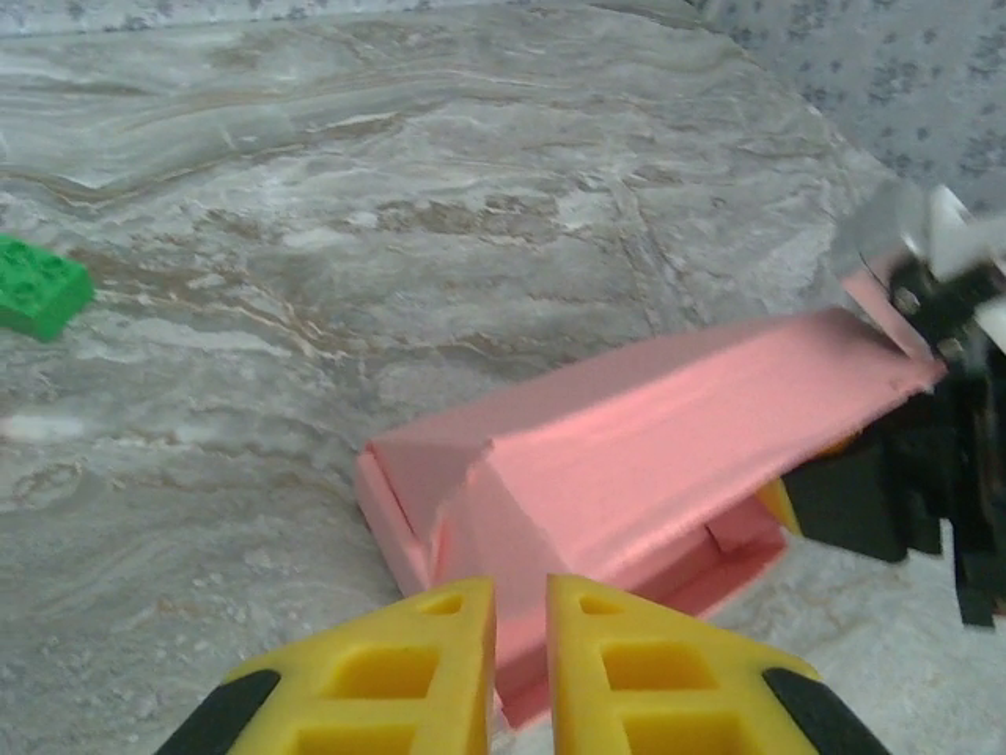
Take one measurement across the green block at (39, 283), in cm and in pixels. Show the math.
Physical size ~ 3.7 cm
Endpoints: (22, 332), (52, 251)
Size in pixels = sqrt((52 - 22)**2 + (332 - 251)**2) = 86 px
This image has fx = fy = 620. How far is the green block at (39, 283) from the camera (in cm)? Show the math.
Depth = focal length * physical size / size in pixels = 620 * 3.7 / 86 = 26.7 cm
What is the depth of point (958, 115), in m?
0.561
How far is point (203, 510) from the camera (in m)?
0.243
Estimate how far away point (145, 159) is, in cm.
33.5
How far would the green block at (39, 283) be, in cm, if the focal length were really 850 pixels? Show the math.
Depth = focal length * physical size / size in pixels = 850 * 3.7 / 86 = 36.6 cm
